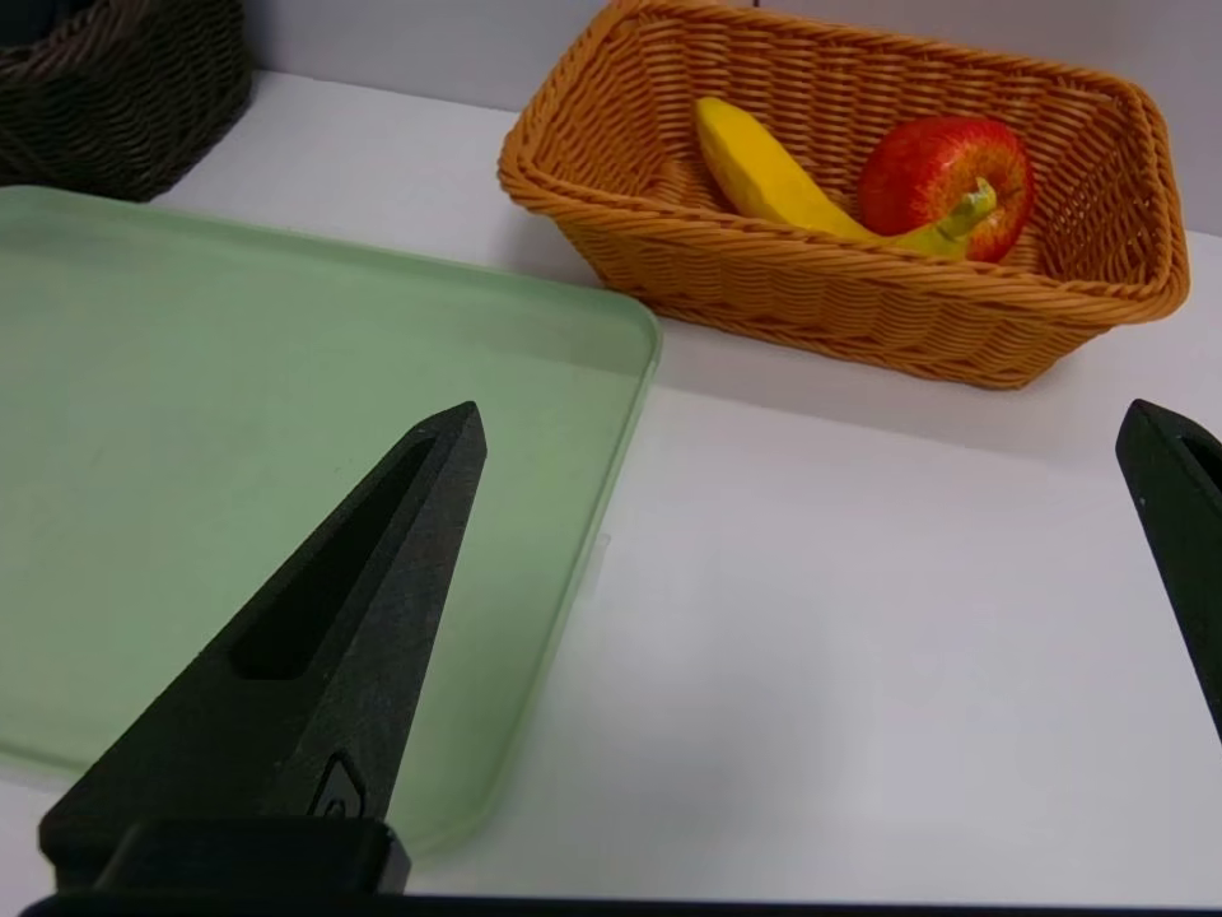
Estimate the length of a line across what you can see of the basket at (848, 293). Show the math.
True span: about 29.7 cm
Edge pixels: (516, 123), (1189, 261)
Span in pixels = sqrt((1189 - 516)^2 + (261 - 123)^2) = 687 px
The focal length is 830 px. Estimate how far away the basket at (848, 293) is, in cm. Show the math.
Depth = focal length * true span / span in pixels = 830 * 29.7 / 687 = 35.9 cm
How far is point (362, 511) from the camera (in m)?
0.093
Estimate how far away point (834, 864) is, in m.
0.271
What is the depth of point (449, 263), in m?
0.424
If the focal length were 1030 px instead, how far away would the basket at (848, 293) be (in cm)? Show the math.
Depth = focal length * true span / span in pixels = 1030 * 29.7 / 687 = 44.5 cm
